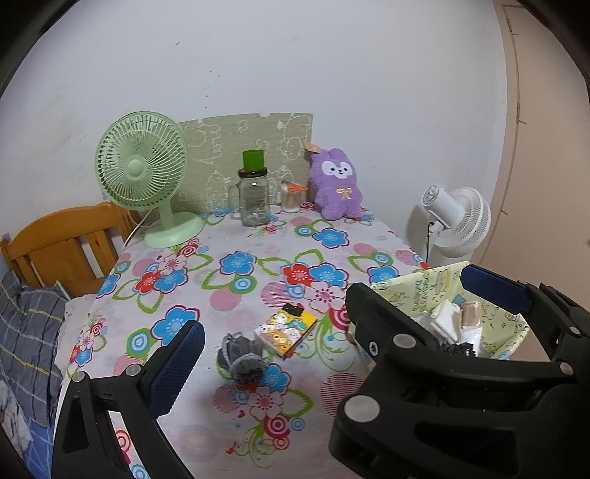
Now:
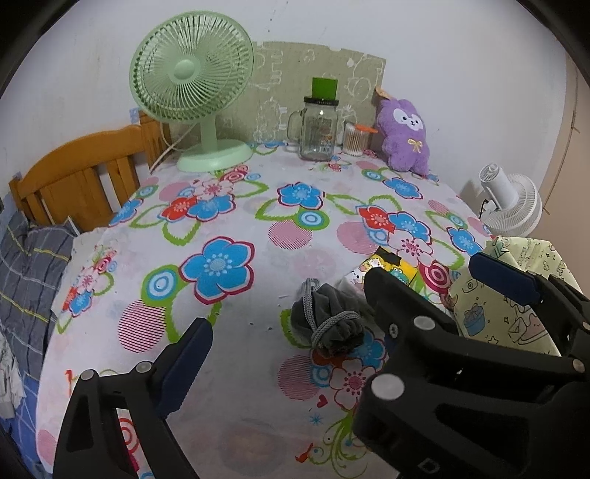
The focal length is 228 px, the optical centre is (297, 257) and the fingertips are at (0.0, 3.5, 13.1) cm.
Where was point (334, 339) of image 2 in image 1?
[240, 372]
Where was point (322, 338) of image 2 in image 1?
[233, 372]
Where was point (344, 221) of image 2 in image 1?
[269, 282]
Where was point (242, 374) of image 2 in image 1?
[191, 397]
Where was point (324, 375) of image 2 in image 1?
[243, 397]
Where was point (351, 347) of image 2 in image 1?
[253, 377]
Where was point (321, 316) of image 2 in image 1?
[234, 358]
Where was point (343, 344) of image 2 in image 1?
[246, 375]
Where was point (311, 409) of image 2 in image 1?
[234, 419]
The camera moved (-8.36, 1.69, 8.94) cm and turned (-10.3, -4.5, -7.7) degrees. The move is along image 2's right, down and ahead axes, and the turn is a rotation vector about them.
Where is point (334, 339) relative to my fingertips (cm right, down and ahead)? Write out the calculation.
Match in image 1: (240, 372)
Lens distortion: too large to triangulate
Depth by eye ≈ 15.3 cm
Right of the camera ≈ 2.6 cm
Down from the camera ≈ 5.8 cm
From the fingertips = (right, down, depth) - fingertips = (2.6, 5.8, 15.3) - (0.0, 3.5, 13.1) = (2.6, 2.3, 2.2) cm
Between the fingers? no
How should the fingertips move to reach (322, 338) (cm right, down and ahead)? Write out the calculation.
Match in image 1: (233, 372)
Lens distortion: too large to triangulate
Depth by eye ≈ 15.4 cm
Right of the camera ≈ 1.8 cm
Down from the camera ≈ 5.8 cm
From the fingertips = (right, down, depth) - fingertips = (1.8, 5.8, 15.4) - (0.0, 3.5, 13.1) = (1.8, 2.3, 2.3) cm
Between the fingers? no
